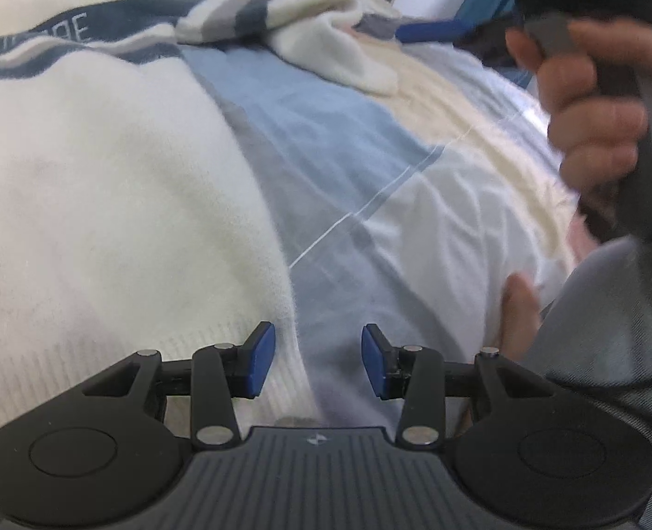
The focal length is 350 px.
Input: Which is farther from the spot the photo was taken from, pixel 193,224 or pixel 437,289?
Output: The farther one is pixel 437,289.
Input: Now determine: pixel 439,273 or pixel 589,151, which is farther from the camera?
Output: I'd go with pixel 439,273.
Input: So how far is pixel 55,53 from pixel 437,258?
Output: Around 34.0 centimeters, point to point.
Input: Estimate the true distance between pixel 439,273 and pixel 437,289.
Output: About 1.2 centimeters apart.
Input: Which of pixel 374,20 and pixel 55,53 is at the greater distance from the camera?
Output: It's pixel 374,20.
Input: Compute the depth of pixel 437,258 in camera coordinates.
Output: Approximately 22.4 centimeters.
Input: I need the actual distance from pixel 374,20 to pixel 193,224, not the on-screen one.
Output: ~67.0 centimeters
